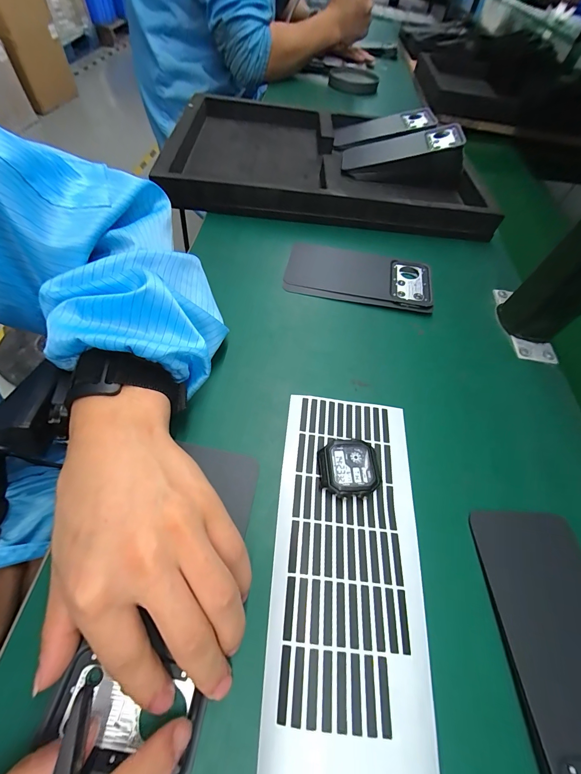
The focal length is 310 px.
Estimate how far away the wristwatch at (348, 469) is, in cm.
22.2
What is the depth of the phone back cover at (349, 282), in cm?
34.4
